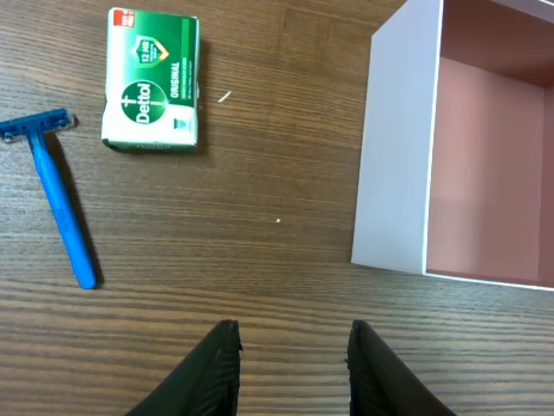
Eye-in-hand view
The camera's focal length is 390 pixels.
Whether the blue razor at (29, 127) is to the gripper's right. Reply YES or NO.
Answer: NO
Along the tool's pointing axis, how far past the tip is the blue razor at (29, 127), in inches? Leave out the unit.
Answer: 6.2
